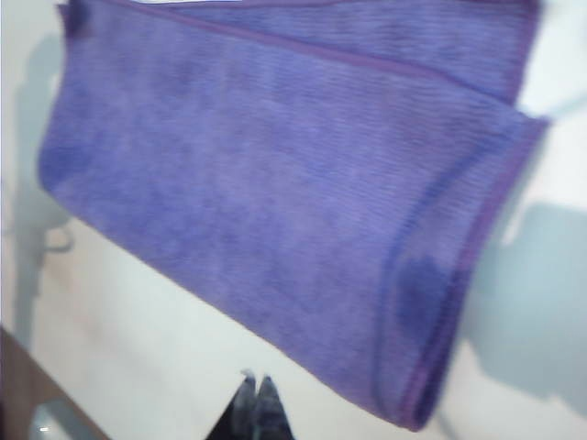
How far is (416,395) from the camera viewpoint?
164 millimetres

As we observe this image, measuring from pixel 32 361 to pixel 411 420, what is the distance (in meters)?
0.446

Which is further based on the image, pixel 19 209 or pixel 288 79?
pixel 19 209

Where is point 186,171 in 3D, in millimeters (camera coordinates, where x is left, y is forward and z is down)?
(64, 239, -27)

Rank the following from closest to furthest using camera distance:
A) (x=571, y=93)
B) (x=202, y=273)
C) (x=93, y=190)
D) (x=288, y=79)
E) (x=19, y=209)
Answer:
(x=571, y=93)
(x=288, y=79)
(x=202, y=273)
(x=93, y=190)
(x=19, y=209)

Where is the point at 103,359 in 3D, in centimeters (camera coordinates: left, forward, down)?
(16.2, 34.7, 11.7)

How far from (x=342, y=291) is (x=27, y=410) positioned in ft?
1.650

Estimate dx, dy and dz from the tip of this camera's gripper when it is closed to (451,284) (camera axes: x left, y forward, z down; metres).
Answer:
(-0.065, 0.057, -0.013)

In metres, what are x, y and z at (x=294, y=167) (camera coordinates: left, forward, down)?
(0.002, 0.189, -0.023)

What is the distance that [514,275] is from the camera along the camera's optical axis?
14.5cm

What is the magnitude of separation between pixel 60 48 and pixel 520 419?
1.234 ft

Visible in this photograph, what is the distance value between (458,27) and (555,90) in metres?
0.037

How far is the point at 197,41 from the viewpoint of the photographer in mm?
213

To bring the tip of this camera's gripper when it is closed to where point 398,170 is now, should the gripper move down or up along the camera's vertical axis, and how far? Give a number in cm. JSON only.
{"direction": "up", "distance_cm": 5.6}

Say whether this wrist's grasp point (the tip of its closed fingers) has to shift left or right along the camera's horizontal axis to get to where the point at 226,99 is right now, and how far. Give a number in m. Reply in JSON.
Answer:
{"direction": "left", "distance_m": 0.027}

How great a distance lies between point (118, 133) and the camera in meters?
0.266

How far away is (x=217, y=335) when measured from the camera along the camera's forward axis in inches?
9.87

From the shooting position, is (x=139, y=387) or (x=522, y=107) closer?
(x=522, y=107)

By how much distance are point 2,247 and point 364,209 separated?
1.508 ft

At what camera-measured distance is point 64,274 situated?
372mm

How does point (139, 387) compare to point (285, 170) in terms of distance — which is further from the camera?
point (139, 387)

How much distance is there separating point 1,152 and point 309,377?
16.09 inches

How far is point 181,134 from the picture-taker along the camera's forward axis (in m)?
0.236

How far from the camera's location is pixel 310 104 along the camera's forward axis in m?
0.175

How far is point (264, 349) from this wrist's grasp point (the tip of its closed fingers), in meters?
0.136

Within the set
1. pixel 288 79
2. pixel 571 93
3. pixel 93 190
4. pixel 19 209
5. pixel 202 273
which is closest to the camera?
pixel 571 93

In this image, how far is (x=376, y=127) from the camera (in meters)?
0.161
